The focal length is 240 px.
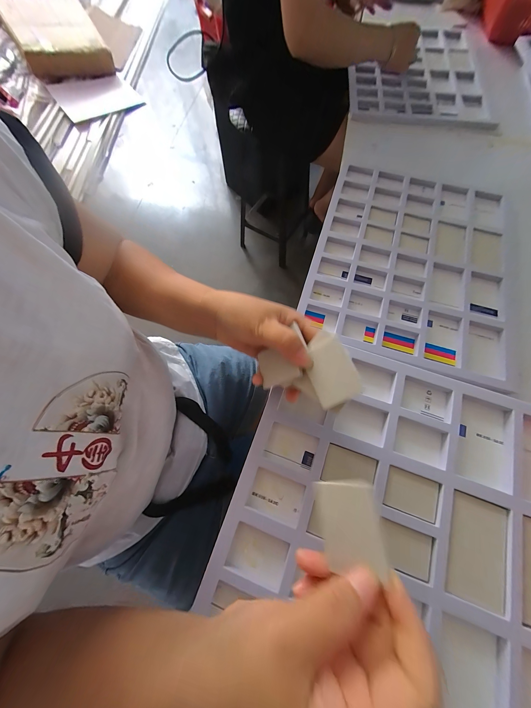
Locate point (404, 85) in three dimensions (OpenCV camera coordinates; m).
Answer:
(0.360, -0.694, 0.633)

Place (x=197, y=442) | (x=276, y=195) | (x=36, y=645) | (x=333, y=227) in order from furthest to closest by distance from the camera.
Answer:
1. (x=276, y=195)
2. (x=333, y=227)
3. (x=197, y=442)
4. (x=36, y=645)

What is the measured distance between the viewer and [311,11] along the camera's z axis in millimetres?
458

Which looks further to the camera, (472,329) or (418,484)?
(472,329)

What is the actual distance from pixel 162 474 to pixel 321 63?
0.934 meters

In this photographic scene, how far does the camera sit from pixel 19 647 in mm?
200

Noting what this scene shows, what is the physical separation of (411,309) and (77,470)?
48.5cm

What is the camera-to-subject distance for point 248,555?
0.245 m

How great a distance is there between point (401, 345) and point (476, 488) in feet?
0.705

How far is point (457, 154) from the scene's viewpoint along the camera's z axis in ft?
2.038

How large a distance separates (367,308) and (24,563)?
471mm

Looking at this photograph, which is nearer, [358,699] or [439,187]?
[358,699]

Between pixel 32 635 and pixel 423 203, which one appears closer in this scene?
pixel 32 635

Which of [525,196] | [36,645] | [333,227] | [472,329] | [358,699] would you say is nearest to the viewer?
[358,699]

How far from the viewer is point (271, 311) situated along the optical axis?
0.767ft

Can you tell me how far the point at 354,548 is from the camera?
15.0cm

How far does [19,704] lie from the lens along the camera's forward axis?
180 millimetres

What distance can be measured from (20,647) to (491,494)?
443mm

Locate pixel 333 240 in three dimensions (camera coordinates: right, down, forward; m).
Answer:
(0.130, -0.216, 0.465)

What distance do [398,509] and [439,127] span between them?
2.756 ft

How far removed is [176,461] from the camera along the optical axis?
323mm

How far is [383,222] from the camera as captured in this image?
18.68 inches

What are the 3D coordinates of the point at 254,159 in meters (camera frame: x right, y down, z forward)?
(-0.052, -0.952, 1.200)
